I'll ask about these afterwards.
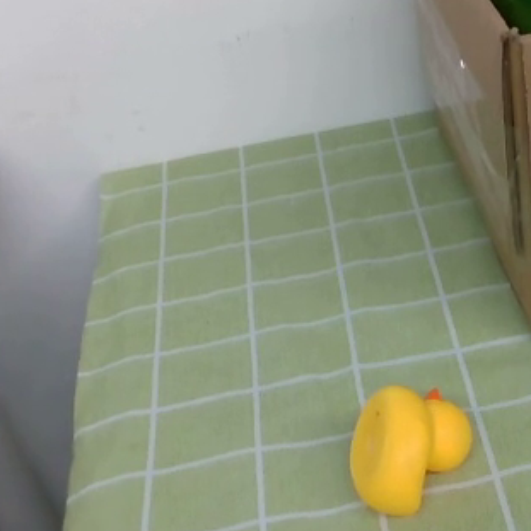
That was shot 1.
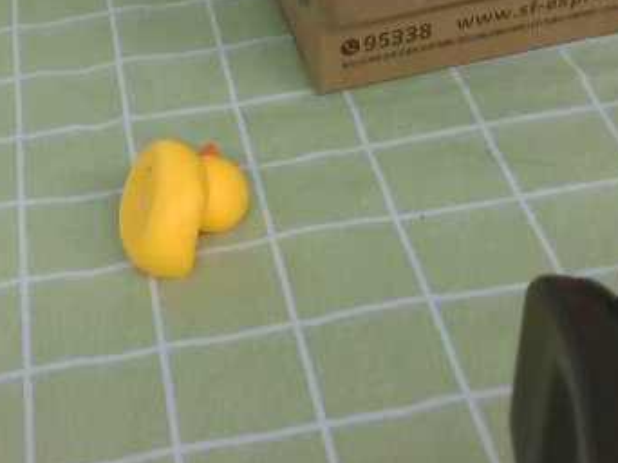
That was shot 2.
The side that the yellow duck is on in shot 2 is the left.
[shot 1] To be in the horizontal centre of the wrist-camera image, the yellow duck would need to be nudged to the left.
